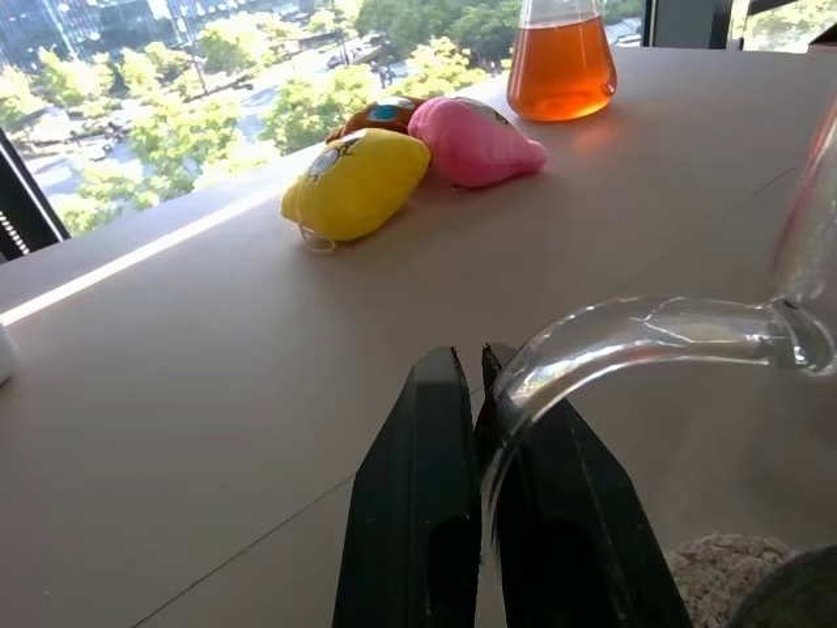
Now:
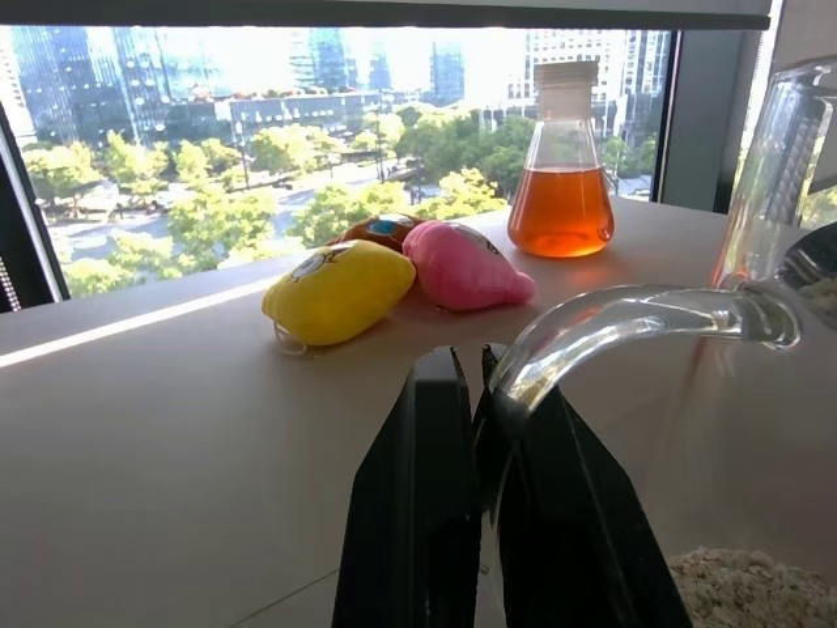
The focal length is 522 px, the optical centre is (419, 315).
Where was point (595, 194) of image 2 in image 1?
[596, 45]
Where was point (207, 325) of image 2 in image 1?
[225, 239]
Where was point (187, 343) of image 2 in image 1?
[213, 259]
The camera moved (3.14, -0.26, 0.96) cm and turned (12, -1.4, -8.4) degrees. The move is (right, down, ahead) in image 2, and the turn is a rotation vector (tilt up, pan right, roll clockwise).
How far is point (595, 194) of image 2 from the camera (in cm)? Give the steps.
In image 1: (596, 45)
Lens distortion: small
With the camera's turn undone = (596, 45) rotated by (-12, 1.4, 8.4) degrees = (624, 196)
Shift in x = 624 - 595 = 29 px
Pixels from centre = 624 - 419 = 205 px
Depth = (focal length × move right - pixels from centre × move ahead) / shift = (522 × 3.14 - 205 × 0.96) / 29 = (1639.08 - 196.8) / 29 = 1442.28 / 29 = 49.7 cm
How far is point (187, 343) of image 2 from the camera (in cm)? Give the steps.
In image 1: (213, 259)
Lens distortion: small
With the camera's turn undone = (213, 259) rotated by (-12, 1.4, 8.4) degrees = (231, 340)
Shift in x = 231 - 187 = 44 px
Pixels from centre = 231 - 419 = -188 px
Depth = (focal length × move right - pixels from centre × move ahead) / shift = (522 × 3.14 - (-188) × 0.96) / 44 = (1639.08 - (-180.48)) / 44 = 1819.56 / 44 = 41.4 cm
